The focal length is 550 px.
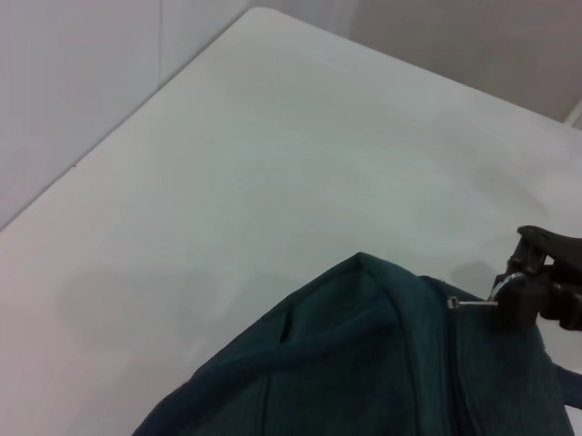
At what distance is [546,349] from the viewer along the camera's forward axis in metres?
0.44

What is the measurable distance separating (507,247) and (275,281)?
227 millimetres

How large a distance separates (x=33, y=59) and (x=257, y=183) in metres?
0.21

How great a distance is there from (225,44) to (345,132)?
0.580 feet

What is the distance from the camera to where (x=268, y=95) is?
1.916 ft

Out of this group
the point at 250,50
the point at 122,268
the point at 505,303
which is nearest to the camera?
the point at 505,303

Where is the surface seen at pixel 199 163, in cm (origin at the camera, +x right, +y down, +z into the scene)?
(-7.7, -5.2, 49.5)

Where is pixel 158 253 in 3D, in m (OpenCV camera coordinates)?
(-0.096, 0.025, 0.421)

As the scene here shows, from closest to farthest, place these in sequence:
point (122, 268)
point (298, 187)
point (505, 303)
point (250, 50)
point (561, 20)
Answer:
point (505, 303) < point (122, 268) < point (298, 187) < point (250, 50) < point (561, 20)

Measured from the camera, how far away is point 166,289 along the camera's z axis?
40.2 centimetres

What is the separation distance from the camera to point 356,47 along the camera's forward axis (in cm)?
68.7

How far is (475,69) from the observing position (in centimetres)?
136.9

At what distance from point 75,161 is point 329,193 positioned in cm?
22.0

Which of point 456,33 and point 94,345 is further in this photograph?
point 456,33

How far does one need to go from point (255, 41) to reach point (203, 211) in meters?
0.28

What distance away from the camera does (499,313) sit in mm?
335

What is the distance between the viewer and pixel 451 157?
582 millimetres

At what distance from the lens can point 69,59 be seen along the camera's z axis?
0.38m

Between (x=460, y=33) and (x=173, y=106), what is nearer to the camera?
(x=173, y=106)

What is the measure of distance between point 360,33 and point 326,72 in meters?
0.81

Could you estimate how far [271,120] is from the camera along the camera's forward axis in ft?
1.83

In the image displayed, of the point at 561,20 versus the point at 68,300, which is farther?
the point at 561,20

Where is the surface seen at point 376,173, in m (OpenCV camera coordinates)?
(0.089, -0.046, 0.540)
